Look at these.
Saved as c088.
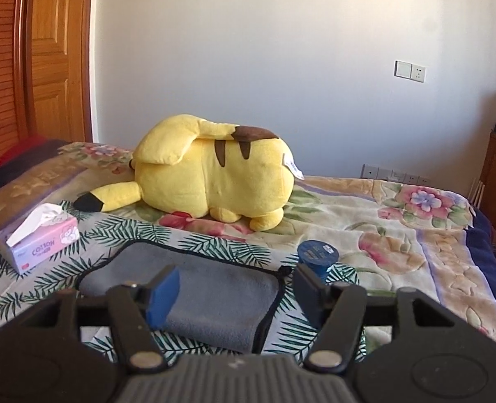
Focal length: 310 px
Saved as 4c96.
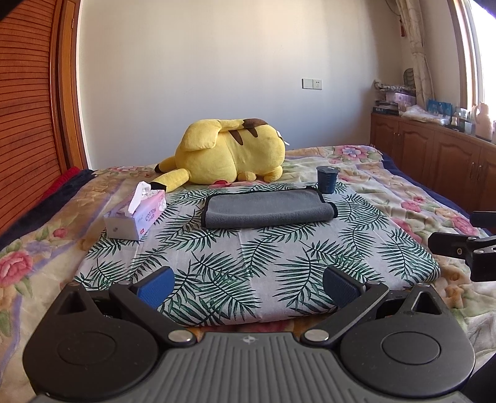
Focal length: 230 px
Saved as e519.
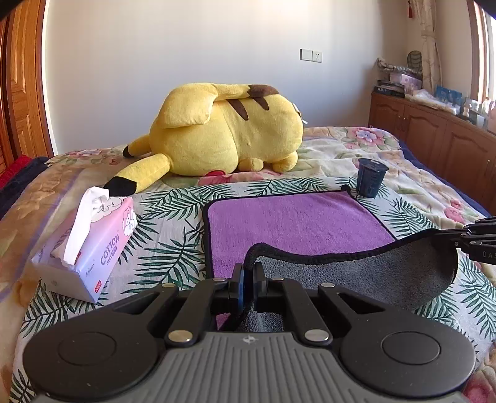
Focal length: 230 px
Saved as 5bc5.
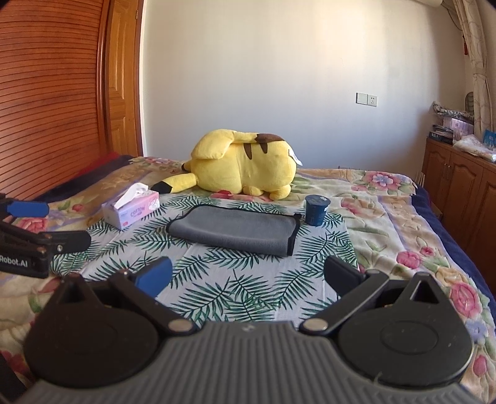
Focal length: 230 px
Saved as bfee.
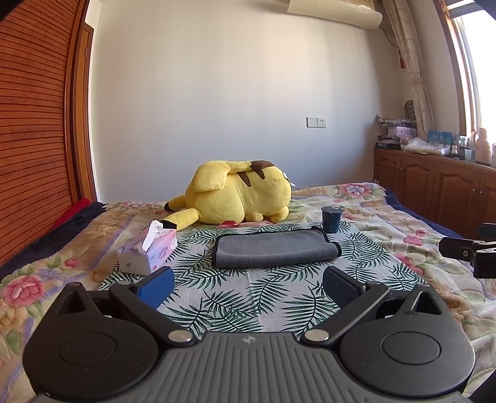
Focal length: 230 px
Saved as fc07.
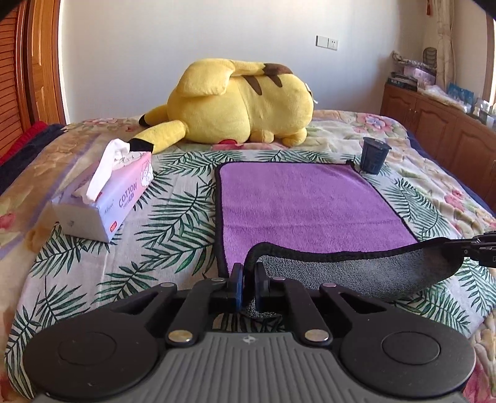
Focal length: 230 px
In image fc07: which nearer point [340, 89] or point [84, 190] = point [84, 190]
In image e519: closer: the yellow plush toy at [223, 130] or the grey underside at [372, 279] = the grey underside
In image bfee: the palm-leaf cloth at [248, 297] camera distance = 1.3 feet
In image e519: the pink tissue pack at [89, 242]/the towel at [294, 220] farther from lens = the towel
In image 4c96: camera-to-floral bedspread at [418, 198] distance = 2.1 feet
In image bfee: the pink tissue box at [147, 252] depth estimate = 1.4 feet
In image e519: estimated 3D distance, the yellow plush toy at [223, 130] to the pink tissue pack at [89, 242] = 1.2 feet
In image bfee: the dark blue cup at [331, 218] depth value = 2.1 feet
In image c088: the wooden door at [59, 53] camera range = 4.5 feet
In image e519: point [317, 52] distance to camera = 4.2 feet
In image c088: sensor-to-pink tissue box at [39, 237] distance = 1.5 feet
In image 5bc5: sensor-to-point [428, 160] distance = 4.6 feet
